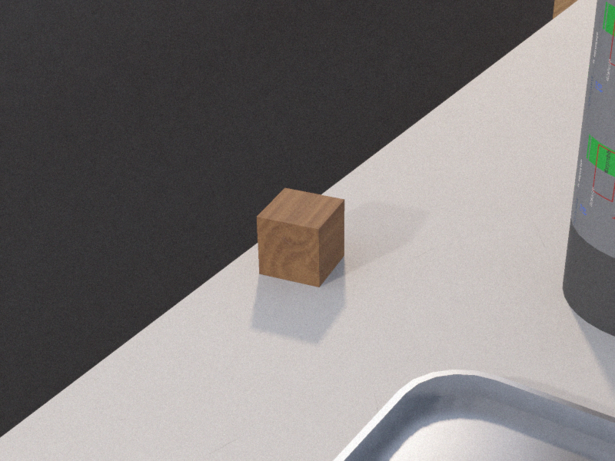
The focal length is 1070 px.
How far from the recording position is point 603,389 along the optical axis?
1.499 feet

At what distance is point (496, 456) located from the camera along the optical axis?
16.43 inches

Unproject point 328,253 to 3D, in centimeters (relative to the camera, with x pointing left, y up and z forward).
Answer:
(-1.1, -1.1, 53.4)

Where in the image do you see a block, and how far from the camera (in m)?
(300,237), 0.521 m

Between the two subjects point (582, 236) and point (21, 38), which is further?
point (21, 38)

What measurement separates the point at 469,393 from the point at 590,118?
5.19 inches

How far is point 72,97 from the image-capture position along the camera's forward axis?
2.465ft

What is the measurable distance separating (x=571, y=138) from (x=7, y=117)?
1.206 ft

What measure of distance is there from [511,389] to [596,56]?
0.481ft

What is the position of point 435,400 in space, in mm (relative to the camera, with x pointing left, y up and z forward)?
(-54, -72, 447)

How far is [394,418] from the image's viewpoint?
0.433 meters

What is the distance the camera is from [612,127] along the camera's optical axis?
45.2 cm

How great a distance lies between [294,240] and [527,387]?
14.3 cm

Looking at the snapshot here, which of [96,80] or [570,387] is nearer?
[570,387]

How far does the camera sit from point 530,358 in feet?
1.565

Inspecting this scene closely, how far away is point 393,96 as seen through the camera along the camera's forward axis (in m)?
1.186

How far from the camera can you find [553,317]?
505 mm

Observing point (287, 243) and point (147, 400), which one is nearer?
point (147, 400)
